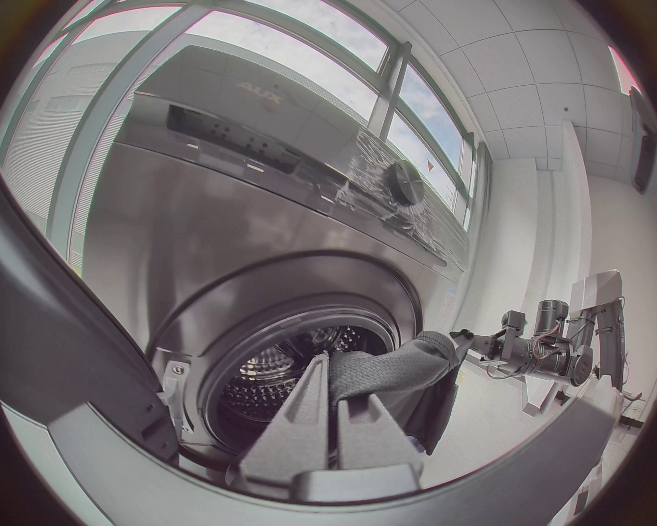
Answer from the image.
What is the distance between the camera and the spot at pixel [322, 337]?

60.0 centimeters.

If you measured from the camera, would the spot at pixel [217, 220] or the spot at pixel [418, 322] be closer?

The spot at pixel [217, 220].

How far from the camera would you say the spot at pixel [254, 245] is?

15.1 centimeters.

Say the depth of the spot at pixel [442, 317].

36.5 centimeters.

Find the depth of the spot at pixel [218, 126].

11.0 centimeters.

Looking at this photo, what's the depth of the spot at pixel [190, 203]?

11.7 centimeters.

What's the straight distance from the spot at pixel [322, 337] over to the spot at pixel [217, 220]?

56.2 centimeters.

